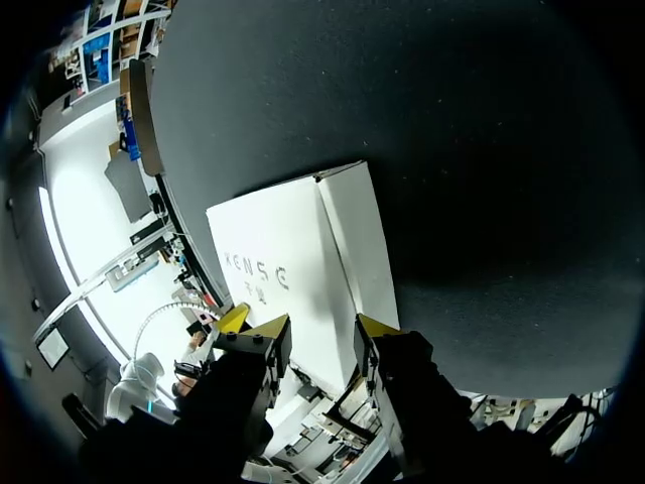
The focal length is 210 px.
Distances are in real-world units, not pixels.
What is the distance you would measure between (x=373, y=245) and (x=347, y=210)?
0.031m

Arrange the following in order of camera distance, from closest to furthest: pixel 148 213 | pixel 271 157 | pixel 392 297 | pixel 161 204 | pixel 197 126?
pixel 392 297
pixel 271 157
pixel 197 126
pixel 161 204
pixel 148 213

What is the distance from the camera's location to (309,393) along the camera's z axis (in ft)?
14.343

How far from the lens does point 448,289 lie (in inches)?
4.53

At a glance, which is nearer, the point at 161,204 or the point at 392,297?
the point at 392,297

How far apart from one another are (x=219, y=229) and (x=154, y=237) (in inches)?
47.55

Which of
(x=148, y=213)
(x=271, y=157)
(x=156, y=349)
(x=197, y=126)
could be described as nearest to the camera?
(x=271, y=157)

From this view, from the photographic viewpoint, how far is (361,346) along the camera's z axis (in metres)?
0.088

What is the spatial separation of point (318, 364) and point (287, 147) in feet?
0.553

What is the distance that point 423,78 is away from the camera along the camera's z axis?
0.224 ft

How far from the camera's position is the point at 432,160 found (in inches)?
3.49

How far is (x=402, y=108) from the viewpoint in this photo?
84 mm

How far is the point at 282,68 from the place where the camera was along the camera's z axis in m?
0.109

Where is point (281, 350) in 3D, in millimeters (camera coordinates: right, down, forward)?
(-19, 48, 85)

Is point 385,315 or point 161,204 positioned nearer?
point 385,315

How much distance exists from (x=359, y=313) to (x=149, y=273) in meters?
3.477

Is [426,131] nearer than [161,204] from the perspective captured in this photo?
Yes

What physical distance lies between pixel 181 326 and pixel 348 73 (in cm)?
365.3

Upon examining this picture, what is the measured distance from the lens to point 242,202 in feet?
0.474

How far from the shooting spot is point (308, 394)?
14.285 feet

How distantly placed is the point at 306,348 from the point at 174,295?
342.6 centimetres

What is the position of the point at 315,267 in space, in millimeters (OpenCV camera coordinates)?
(-5, 13, 109)

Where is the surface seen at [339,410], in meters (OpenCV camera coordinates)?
(0.086, 1.028, 0.999)
